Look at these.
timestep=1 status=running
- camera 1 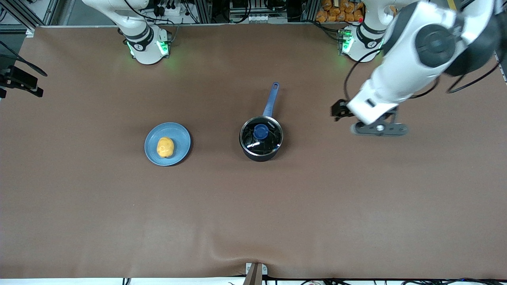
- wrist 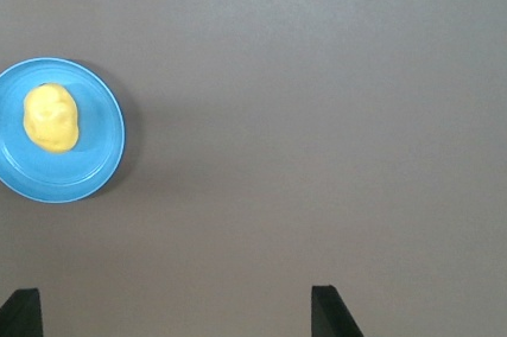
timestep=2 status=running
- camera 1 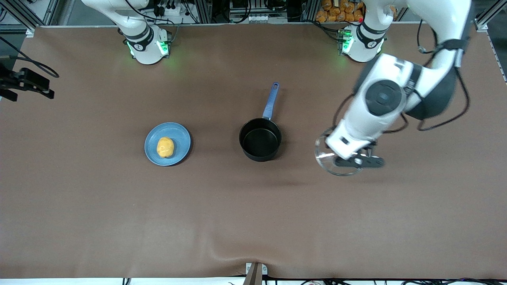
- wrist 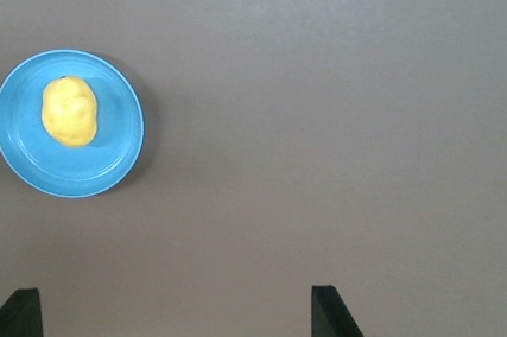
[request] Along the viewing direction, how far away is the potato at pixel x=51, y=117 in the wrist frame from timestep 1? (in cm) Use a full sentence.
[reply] The scene depth at the potato at pixel x=51, y=117 in the wrist frame from timestep 1 is 57.4 cm.
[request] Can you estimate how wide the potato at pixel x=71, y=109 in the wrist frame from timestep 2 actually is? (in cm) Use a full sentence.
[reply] The real-world width of the potato at pixel x=71, y=109 in the wrist frame from timestep 2 is close to 6.7 cm.
